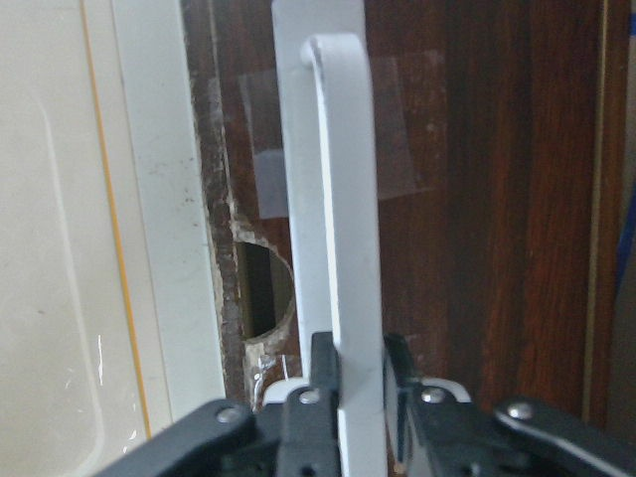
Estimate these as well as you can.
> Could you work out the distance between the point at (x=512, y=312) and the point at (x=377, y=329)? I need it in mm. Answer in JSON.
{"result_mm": 129}
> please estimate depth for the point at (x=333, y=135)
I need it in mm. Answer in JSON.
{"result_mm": 126}
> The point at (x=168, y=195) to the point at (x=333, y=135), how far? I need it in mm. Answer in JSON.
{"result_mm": 110}
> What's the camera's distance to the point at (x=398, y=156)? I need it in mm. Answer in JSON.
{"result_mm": 214}
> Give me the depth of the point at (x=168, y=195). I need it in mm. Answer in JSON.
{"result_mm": 208}
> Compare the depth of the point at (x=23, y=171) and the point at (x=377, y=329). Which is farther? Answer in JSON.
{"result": "point at (x=23, y=171)"}
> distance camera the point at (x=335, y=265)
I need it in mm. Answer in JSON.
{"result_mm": 132}
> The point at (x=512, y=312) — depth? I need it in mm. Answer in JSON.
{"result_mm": 238}
